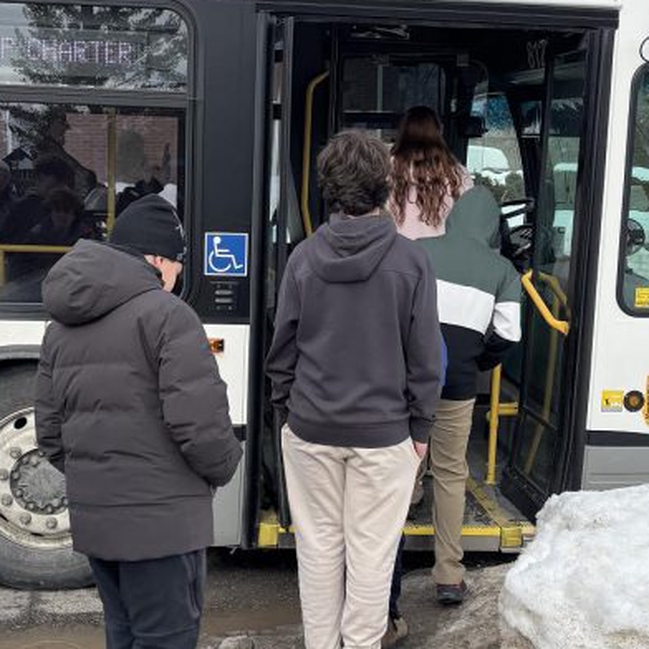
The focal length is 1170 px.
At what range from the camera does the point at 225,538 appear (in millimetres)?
5241

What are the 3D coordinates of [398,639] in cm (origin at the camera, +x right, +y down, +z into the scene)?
(30, 128, 476)

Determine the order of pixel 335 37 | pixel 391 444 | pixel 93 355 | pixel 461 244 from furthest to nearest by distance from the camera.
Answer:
pixel 335 37, pixel 461 244, pixel 391 444, pixel 93 355

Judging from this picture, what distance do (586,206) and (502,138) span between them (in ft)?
5.22

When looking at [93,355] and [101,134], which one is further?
[101,134]

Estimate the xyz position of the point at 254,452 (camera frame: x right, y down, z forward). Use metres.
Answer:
(-0.31, 0.56, 5.11)

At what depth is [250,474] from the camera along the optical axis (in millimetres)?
5144

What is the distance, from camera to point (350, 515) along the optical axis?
4103 mm

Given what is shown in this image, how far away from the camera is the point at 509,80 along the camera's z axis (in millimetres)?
6605

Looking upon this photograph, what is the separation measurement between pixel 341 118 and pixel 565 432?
2.33 m

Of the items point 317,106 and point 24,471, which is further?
point 317,106

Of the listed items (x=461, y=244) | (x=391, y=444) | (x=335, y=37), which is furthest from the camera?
(x=335, y=37)

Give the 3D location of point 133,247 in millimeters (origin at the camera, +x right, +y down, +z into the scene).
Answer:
(-518, -208, 3159)

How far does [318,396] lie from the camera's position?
3.99 metres

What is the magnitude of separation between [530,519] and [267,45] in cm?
254

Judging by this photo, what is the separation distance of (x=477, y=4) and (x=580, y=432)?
1.95 m

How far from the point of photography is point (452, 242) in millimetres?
4970

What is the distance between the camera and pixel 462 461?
5.04 meters

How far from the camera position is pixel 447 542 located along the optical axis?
5052 millimetres

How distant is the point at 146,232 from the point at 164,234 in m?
0.06

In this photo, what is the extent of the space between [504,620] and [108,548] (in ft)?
4.96

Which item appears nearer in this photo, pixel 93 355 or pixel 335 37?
pixel 93 355

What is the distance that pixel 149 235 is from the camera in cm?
316
